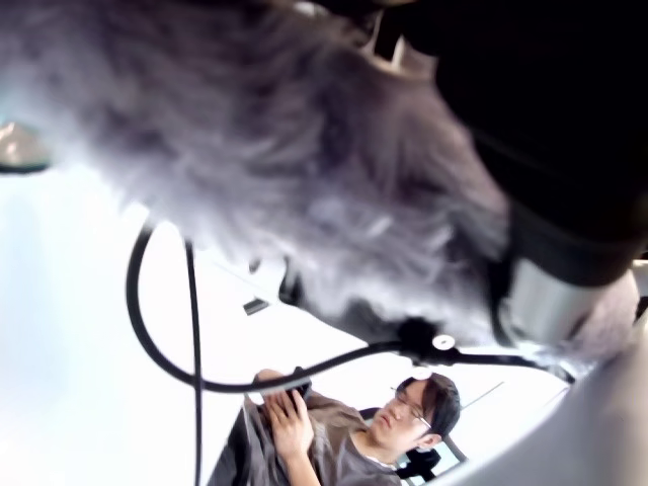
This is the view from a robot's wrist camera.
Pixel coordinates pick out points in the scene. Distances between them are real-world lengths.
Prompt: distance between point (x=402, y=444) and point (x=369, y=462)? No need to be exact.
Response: approximately 0.11 metres

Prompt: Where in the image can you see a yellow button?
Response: yellow button not found

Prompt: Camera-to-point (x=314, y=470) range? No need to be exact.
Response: approximately 0.87 metres

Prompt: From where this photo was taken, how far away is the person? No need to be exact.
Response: approximately 1.02 metres

